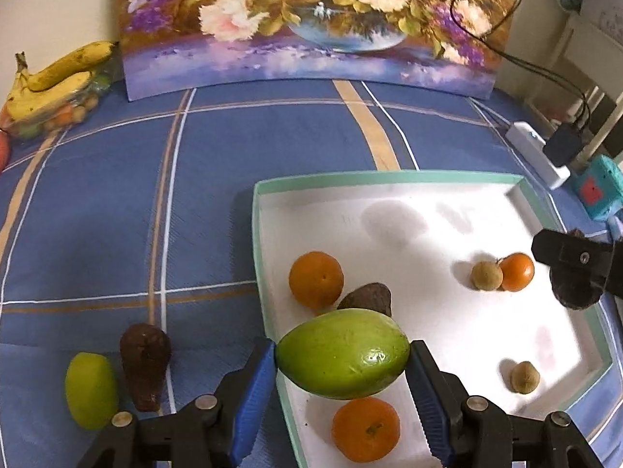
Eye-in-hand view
If a visual-servo error is the large smooth green fruit at column 352, row 352's pixel position minus the dark brown fruit at column 145, row 346's, does the x part of that error point right or left?
Right
Numbering the items starting from the image's left edge, which gets number 1, the large smooth green fruit at column 352, row 352 or the dark brown fruit at column 145, row 346?
The dark brown fruit
